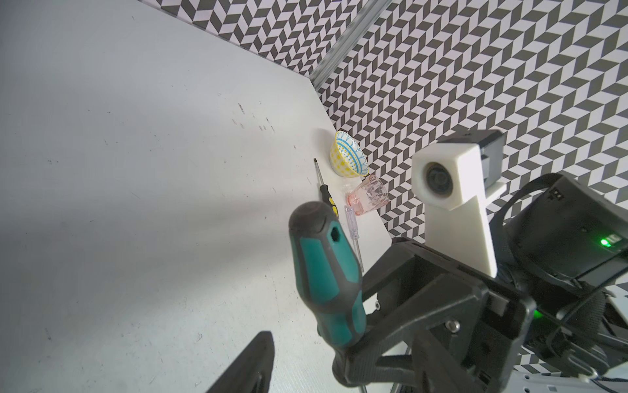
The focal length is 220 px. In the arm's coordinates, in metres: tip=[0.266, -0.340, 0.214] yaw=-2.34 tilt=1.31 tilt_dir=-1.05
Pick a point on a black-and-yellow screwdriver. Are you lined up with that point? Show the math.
Black-and-yellow screwdriver: at (327, 194)
Spot straight below the gripper: (178, 377)
Gap right in the image: about 0.158 m
Gap up in the image: about 0.305 m
Image right, in the arm's axes = (cos(yaw), sin(yaw)) = (cos(-2.34), sin(-2.34)) = (-0.696, -0.718)
Image up, in the arm's axes = (-sin(yaw), cos(yaw)) = (0.718, -0.696)
Move = gap right * image right + gap up * image up = 0.158 * (-0.696, -0.718) + 0.305 * (0.718, -0.696) = (0.109, -0.326) m
Goal = tip + move = (0.266, -0.340) + (0.109, -0.326) = (0.375, -0.666) m
Distance to move = sqrt(0.109^2 + (-0.326)^2) = 0.344 m
Lined up (within 0.02 m)? 0.344 >= 0.02, so no
